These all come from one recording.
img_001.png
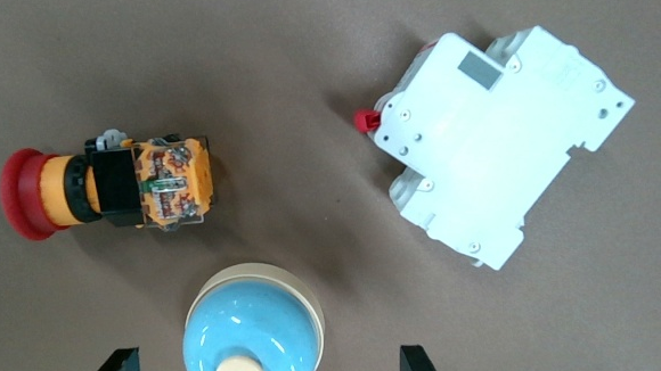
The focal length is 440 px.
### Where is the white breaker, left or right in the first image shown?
right

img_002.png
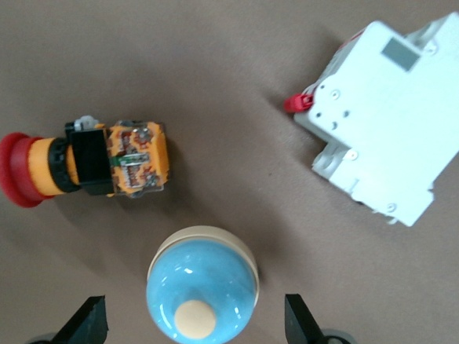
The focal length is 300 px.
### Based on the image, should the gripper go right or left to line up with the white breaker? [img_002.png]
right

